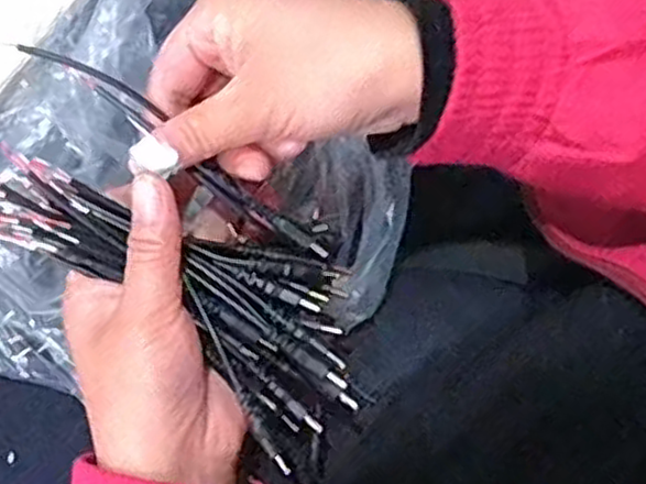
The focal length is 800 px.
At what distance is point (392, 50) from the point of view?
0.286 metres

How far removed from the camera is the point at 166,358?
11.78 inches

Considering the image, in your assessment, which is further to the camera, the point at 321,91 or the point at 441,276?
the point at 441,276

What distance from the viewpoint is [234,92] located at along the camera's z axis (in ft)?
0.999

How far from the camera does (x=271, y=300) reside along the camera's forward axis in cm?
32.8

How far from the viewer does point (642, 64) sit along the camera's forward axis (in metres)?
0.289

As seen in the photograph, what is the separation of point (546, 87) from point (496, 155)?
0.126 ft

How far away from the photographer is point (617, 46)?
0.944 ft

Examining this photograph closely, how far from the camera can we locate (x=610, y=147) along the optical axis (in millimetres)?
302

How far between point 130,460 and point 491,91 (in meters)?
0.190

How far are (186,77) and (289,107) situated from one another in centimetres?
5.0

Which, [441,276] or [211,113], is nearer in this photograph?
[211,113]

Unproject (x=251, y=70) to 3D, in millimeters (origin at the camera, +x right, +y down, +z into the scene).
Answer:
(-27, -65, 300)

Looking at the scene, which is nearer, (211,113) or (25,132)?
(211,113)

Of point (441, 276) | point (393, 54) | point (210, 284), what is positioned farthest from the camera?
point (441, 276)

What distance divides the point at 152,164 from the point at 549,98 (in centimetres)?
15.4

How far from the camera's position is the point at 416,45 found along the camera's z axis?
28.4 cm

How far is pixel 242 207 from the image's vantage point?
0.331 metres

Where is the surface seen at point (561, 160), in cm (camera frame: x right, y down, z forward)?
(9.3, -3.2, 31.6)

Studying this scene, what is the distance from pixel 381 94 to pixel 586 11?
0.271ft

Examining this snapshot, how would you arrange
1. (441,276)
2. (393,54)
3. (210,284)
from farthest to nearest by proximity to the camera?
(441,276) > (210,284) > (393,54)

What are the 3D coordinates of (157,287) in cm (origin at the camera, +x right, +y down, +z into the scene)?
(-6.3, 1.7, 30.2)

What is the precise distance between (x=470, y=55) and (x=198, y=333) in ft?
0.491
